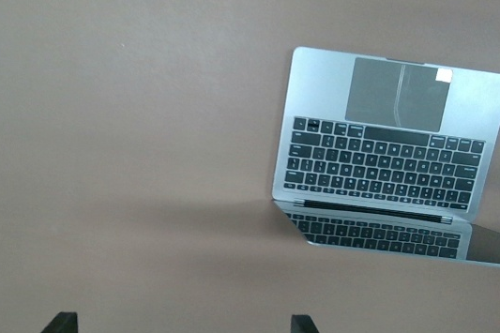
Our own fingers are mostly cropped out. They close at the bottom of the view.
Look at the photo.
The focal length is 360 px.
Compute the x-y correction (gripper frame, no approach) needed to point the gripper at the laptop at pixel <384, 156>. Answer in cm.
Right: 25.7 centimetres, up: 7.1 centimetres.

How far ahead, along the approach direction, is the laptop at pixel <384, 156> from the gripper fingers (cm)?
Around 35.3 centimetres.

